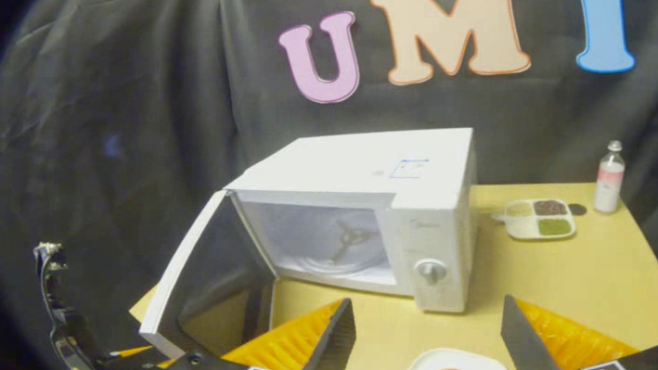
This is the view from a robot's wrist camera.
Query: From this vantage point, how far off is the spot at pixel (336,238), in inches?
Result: About 25.8 in
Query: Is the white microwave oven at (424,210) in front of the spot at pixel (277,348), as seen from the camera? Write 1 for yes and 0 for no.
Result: 0
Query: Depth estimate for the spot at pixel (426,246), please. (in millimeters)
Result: About 360 mm
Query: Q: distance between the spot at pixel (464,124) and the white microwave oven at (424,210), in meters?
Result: About 0.480 m
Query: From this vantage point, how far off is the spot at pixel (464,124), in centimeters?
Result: About 69.5 cm
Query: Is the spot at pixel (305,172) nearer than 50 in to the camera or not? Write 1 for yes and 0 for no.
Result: 1
